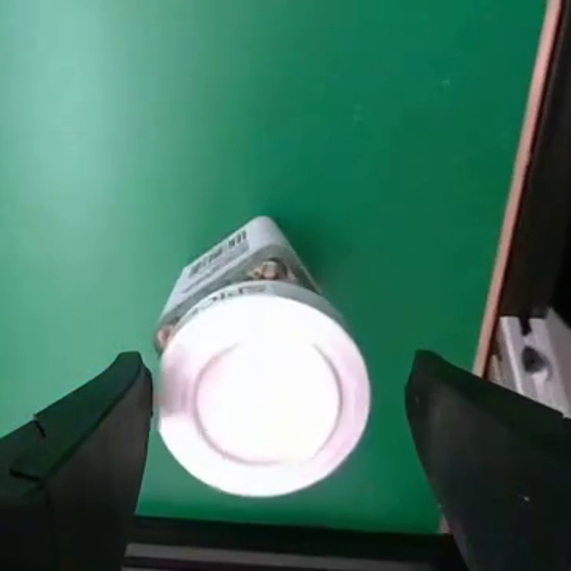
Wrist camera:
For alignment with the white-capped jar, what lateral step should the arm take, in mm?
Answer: 3 to the left
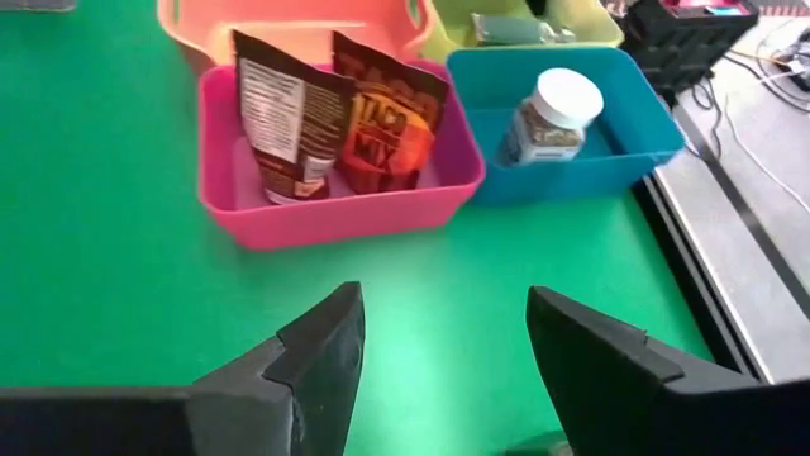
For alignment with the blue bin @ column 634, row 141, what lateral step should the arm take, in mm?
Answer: 197 to the right
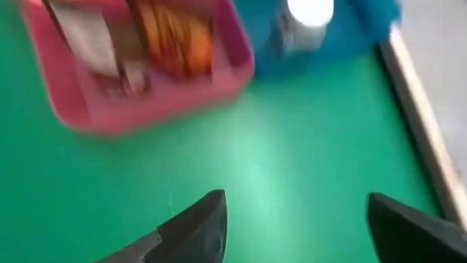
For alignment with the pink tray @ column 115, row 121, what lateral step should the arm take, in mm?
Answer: 159 to the left
